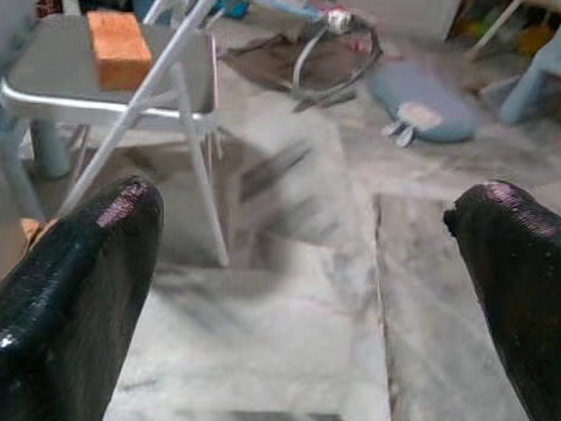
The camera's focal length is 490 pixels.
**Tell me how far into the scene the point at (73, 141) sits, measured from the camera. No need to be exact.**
130 centimeters

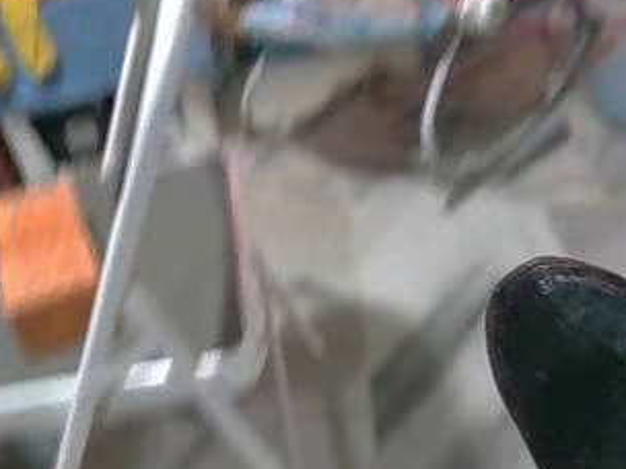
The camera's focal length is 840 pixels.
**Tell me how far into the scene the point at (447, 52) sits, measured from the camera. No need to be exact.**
137 centimeters

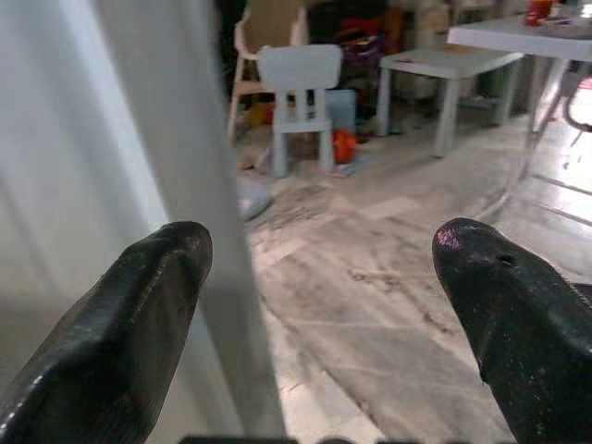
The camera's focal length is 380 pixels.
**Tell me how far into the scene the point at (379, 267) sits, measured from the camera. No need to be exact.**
132 centimeters

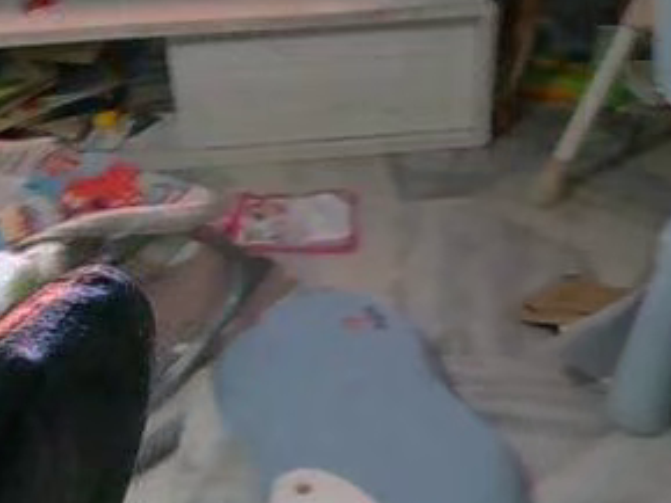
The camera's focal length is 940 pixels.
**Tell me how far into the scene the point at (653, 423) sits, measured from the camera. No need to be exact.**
112 centimeters

